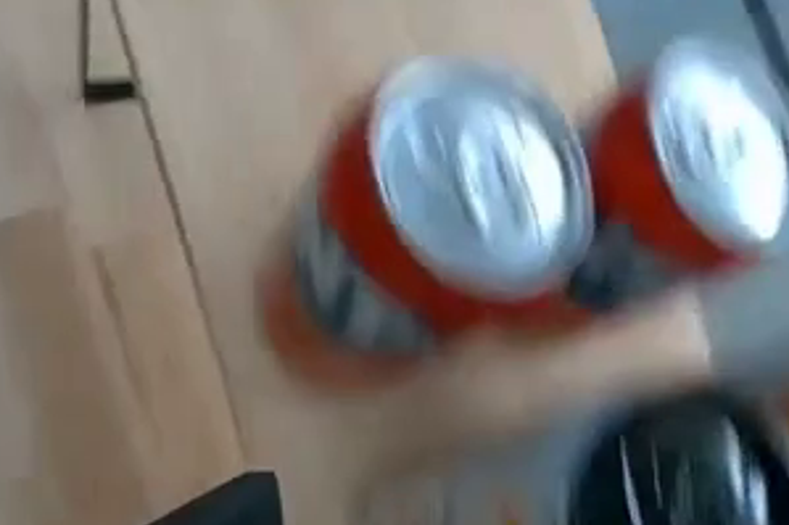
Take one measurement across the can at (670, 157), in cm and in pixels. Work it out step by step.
Real size ~ 5.6 cm
Edge pixels: (643, 75), (708, 273)
Apparent size = sqrt((708 - 643)**2 + (273 - 75)**2) = 208 px
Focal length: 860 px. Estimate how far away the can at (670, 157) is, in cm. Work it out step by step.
Depth = focal length * real size / apparent size = 860 * 5.6 / 208 = 23.2 cm
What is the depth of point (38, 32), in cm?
41.3
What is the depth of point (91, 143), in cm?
41.5
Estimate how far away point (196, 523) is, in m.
0.089
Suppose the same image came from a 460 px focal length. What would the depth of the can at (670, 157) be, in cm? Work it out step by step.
Depth = focal length * real size / apparent size = 460 * 5.6 / 208 = 12.4 cm
